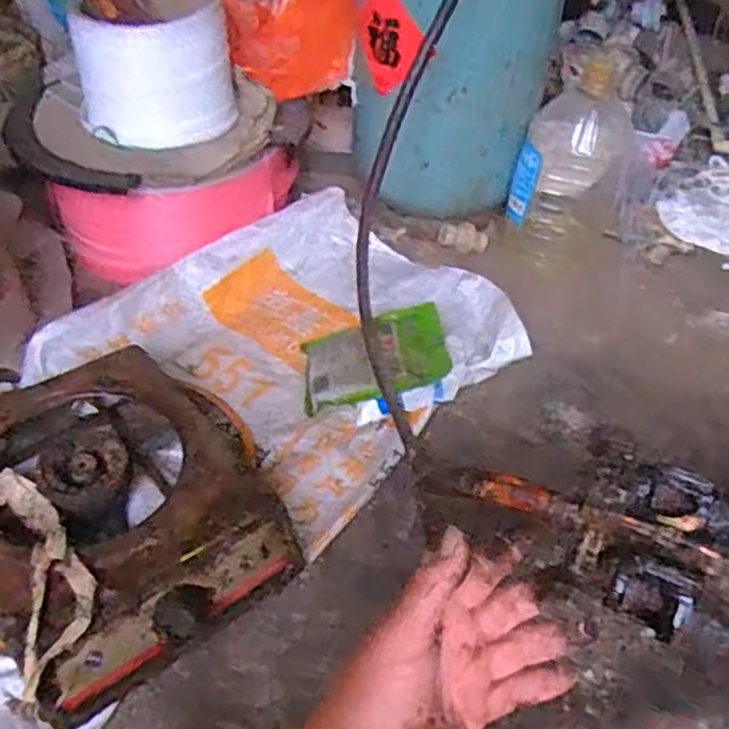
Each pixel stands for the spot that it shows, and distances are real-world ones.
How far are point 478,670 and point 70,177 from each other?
3.457 feet

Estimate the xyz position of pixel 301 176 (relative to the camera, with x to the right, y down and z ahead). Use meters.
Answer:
(-0.117, -0.349, 1.373)

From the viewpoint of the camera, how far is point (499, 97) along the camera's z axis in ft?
3.726

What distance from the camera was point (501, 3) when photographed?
3.312 ft

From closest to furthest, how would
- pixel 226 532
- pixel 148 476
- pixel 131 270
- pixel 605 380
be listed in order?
pixel 226 532, pixel 148 476, pixel 605 380, pixel 131 270

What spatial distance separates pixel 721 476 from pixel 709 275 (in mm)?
461

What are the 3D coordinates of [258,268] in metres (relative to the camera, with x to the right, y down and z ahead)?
(-0.175, -0.159, 1.225)

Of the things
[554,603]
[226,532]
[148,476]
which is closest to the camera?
[554,603]

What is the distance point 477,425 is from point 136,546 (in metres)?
0.483

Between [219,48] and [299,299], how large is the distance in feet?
1.299

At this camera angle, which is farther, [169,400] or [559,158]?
[559,158]

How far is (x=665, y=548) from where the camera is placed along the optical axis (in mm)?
365

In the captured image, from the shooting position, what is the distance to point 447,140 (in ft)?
3.819

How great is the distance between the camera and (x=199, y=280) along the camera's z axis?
1.174 meters

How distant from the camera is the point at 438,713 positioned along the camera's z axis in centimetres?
34.5

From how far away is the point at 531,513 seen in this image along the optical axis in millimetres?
389

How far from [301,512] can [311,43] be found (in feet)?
2.719

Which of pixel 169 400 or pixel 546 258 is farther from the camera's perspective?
pixel 546 258

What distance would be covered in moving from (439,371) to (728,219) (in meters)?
0.760

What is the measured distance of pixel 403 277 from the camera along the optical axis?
1254 mm

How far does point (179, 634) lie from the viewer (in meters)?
0.762

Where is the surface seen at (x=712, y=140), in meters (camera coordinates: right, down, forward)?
(0.752, -0.483, 1.590)

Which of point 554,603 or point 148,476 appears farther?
point 148,476
